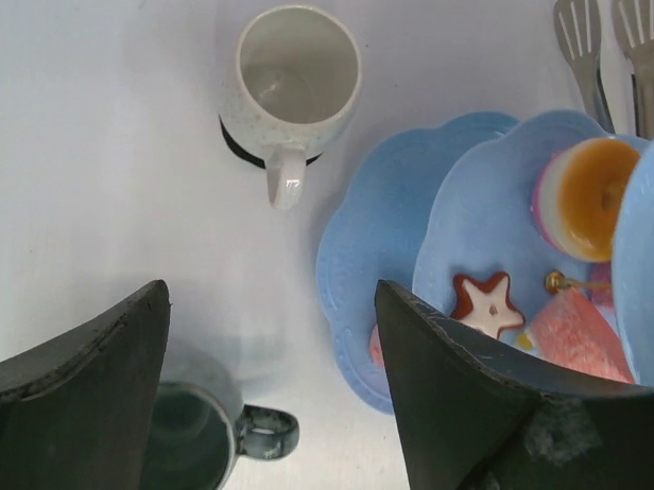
Measured along the approach axis, the fingertips are short of the white mug at (295, 79) by 23 centimetres.
Aligning the TCP with the white mug at (295, 79) requires a shift to the right.
